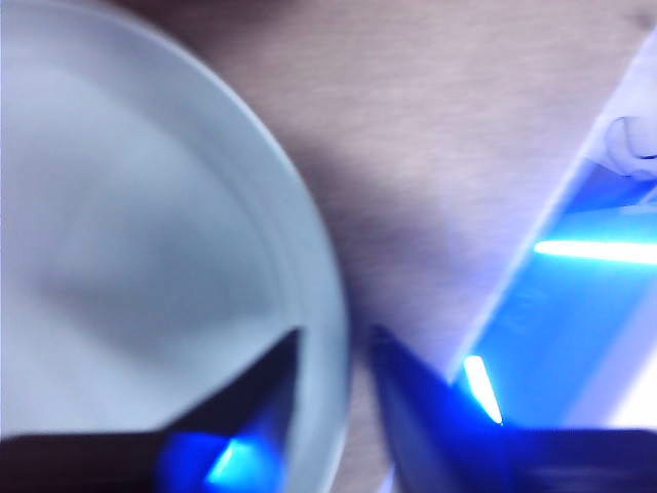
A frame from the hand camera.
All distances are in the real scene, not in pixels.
The distance from pixel (372, 392) to pixel (418, 261) is forty-five millimetres.
The depth of pixel (338, 41) is one hundred forty-two millimetres.
The vector from pixel (319, 210) to pixel (77, 136) has a length of seventy-five millimetres.
Judging by eye, pixel (77, 136) is one hundred thirty-nine millimetres from the camera.
From the lens, pixel (319, 210) is about one hundred forty-seven millimetres away.
Pixel (399, 201) is at a depth of one hundred forty-five millimetres.
Pixel (418, 261) lies at roughly one hundred forty-seven millimetres from the camera.
